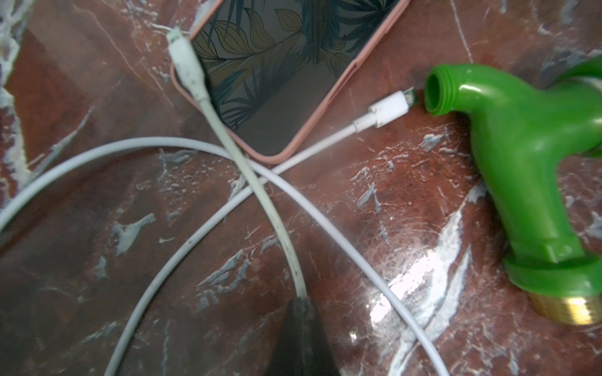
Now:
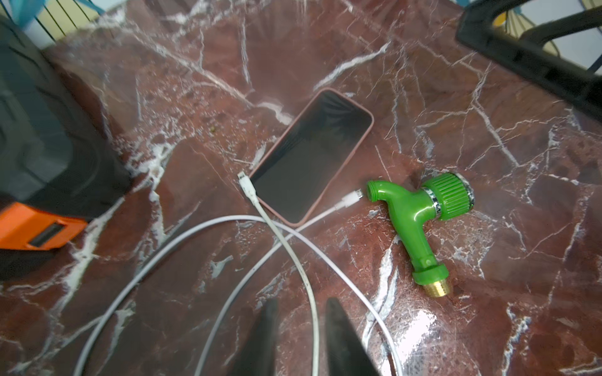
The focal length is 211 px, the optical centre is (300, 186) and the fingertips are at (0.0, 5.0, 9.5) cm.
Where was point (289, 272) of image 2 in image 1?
[260, 248]
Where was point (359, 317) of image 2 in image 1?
[388, 333]
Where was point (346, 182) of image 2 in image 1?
[380, 74]
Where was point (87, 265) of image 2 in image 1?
out of view
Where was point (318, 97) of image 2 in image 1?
out of view
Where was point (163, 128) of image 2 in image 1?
out of view
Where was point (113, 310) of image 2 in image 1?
out of view
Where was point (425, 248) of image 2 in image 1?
[561, 219]
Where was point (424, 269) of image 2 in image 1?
[551, 265]
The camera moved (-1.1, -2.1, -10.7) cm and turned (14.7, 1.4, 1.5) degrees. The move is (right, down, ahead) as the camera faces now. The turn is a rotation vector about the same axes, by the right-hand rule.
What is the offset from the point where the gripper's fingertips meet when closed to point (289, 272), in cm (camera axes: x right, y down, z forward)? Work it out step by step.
Match in image 1: (260, 248)
Lens distortion: small, but non-square pixels can throw off triangulation
Estimated depth ≈ 20.2 cm
Right of the camera ≈ -1.0 cm
Down from the camera ≈ 7.7 cm
Offset = (right, down, depth) - fingertips = (-1.0, 7.7, 20.2) - (0.0, 5.0, 9.5) = (-1.0, 2.7, 10.7) cm
Between the fingers? no
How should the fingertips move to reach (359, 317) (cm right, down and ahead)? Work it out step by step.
Match in image 1: (388, 333)
Lens distortion: small
Without the rotation = (388, 333) rotated by (-14.7, -1.4, -1.5) degrees = (410, 428)
Disparity in y = 428 - 317 = 111 px
Pixels from centre = 428 - 186 = 242 px
Depth = (focal length × move down - pixels from centre × move ahead) / disparity = (211 × (-2.1) - 242 × (-10.7)) / 111 = (-443.1 - (-2589.4)) / 111 = 2146.3 / 111 = 19.3 cm
Right of the camera ≈ 5.5 cm
Down from the camera ≈ 11.2 cm
Offset = (right, down, depth) - fingertips = (5.5, 11.2, 19.3) - (0.0, 5.0, 9.5) = (5.5, 6.2, 9.8) cm
Between the fingers? no
